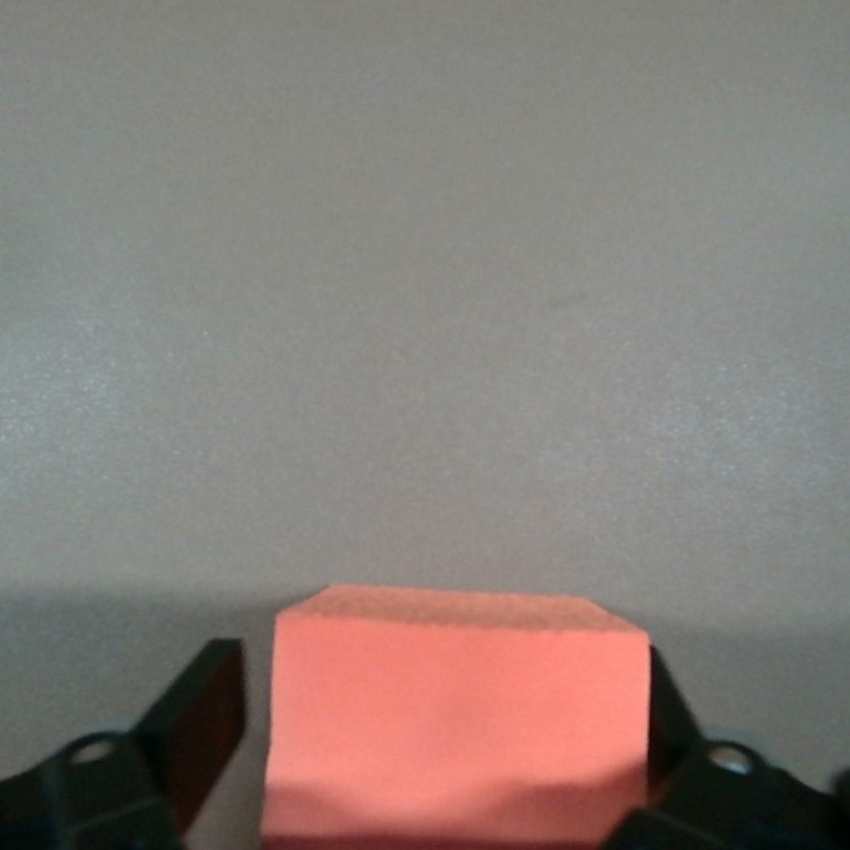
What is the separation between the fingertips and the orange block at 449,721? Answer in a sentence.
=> From the end effector fingertips to the orange block at 449,721 it is 50 mm.
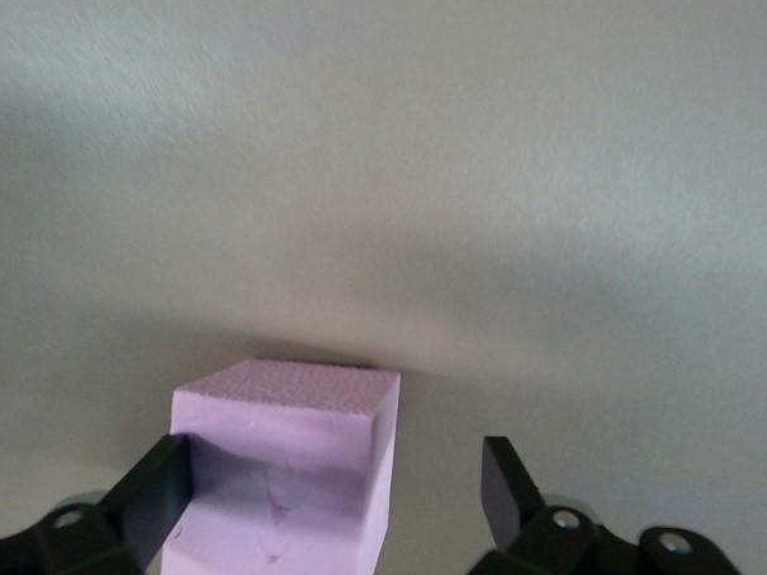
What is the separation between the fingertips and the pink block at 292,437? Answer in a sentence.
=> From the end effector fingertips to the pink block at 292,437 it is 29 mm.
